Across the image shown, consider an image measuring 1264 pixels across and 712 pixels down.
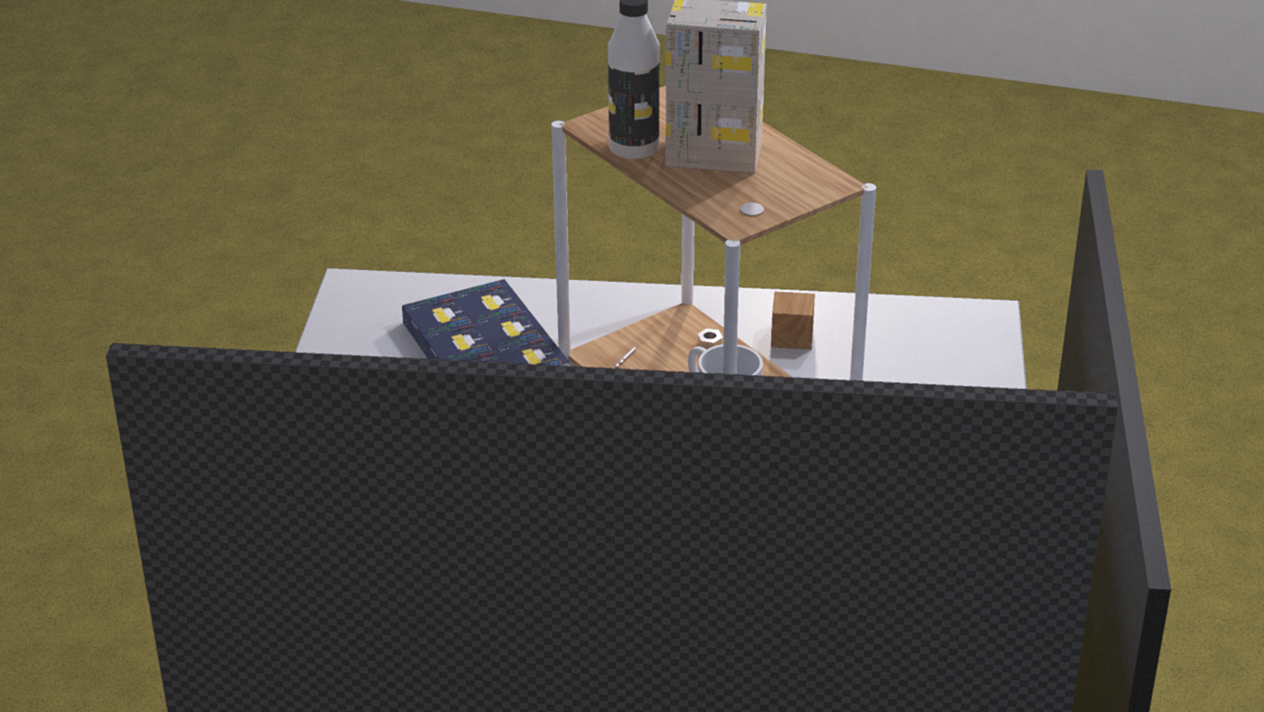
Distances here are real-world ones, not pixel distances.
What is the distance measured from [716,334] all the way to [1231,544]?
1.370 metres

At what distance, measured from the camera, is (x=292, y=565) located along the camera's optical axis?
2059 mm

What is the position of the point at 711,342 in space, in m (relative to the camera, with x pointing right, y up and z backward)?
(0.093, 0.015, -2.587)

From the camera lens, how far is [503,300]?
265.0 centimetres

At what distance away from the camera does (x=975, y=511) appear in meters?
1.947

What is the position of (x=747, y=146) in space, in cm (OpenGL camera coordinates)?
(12.1, 22.0, -231.1)

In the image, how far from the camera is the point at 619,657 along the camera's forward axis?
208.7 cm

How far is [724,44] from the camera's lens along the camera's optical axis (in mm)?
2247

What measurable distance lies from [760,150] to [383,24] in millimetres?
2931

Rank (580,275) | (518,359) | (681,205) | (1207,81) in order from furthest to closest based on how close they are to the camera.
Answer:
(1207,81) > (580,275) > (518,359) > (681,205)

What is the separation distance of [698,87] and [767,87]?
264.3cm

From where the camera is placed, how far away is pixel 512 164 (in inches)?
181.76

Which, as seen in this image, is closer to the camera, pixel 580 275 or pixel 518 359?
pixel 518 359

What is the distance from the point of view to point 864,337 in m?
2.408

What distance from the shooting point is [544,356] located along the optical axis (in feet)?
8.377

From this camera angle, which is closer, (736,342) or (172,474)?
(172,474)

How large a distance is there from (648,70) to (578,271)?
1986 mm
